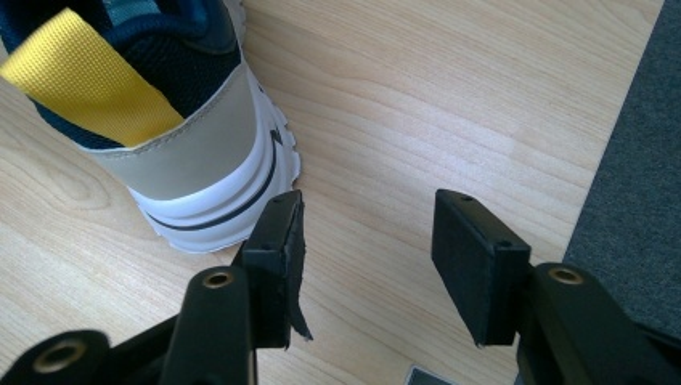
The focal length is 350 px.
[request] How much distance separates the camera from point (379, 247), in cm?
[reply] About 17.5 centimeters from the camera.
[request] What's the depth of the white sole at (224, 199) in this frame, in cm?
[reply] 14.3 centimeters from the camera.
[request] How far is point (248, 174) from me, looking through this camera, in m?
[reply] The depth is 0.146 meters.
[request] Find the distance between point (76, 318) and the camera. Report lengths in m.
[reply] Looks like 0.174 meters.
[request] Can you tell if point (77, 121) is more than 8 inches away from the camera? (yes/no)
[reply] No
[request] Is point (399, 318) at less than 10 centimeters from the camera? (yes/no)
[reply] No
